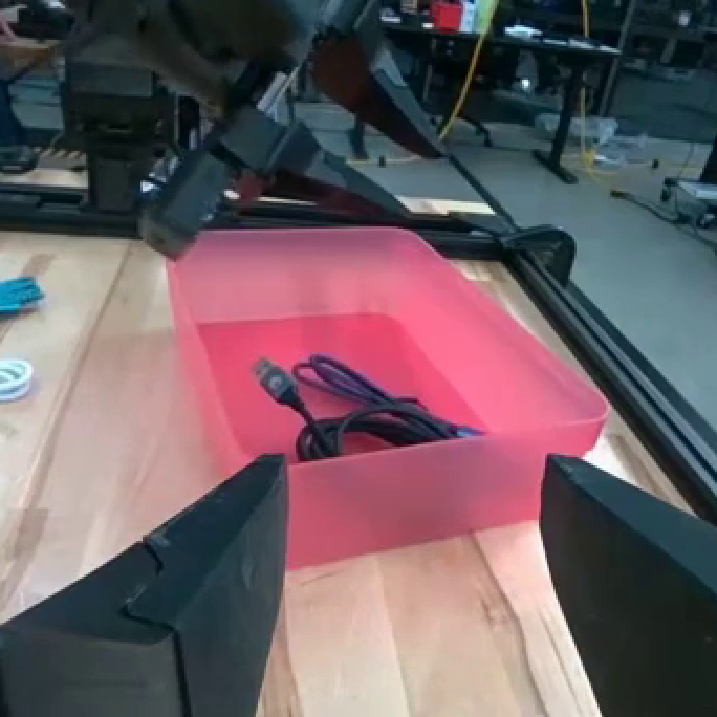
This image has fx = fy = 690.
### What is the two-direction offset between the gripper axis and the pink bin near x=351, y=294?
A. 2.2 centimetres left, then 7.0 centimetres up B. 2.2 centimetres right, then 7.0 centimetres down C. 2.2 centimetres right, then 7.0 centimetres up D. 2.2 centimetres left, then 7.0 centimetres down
D

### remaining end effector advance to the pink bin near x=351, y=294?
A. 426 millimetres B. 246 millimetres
A

